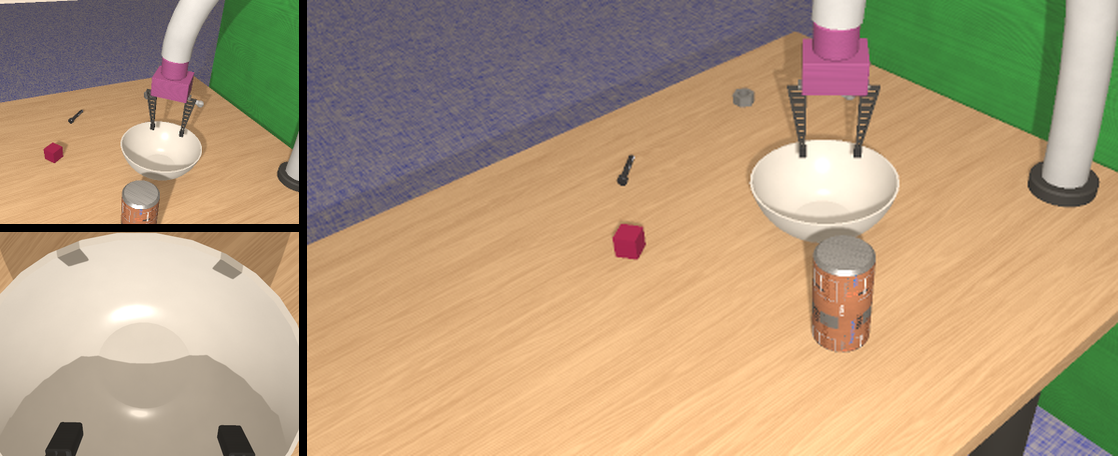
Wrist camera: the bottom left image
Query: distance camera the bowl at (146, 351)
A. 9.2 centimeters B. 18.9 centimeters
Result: B. 18.9 centimeters
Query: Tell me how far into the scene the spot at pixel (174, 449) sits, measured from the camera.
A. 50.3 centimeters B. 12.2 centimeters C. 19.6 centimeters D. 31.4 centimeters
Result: C. 19.6 centimeters
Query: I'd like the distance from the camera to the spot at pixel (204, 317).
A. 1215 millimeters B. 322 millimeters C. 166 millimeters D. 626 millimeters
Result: C. 166 millimeters
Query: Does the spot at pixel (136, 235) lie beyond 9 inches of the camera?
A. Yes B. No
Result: B. No
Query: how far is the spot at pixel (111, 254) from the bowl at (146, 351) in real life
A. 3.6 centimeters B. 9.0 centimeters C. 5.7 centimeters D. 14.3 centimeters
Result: B. 9.0 centimeters
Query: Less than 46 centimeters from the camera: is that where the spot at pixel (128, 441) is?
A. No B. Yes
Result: B. Yes
